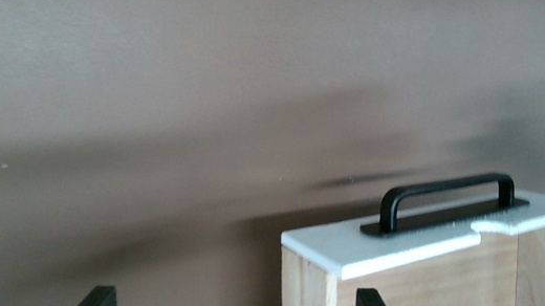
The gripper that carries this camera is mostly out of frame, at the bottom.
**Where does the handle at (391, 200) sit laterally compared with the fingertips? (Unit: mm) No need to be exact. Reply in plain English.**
Compared with the fingertips, the handle at (391, 200) sits off to the side by 117 mm to the right.

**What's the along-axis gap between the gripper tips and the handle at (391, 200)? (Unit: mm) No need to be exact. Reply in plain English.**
The forward offset of the handle at (391, 200) from the gripper's fingertips along the tool axis is 175 mm.

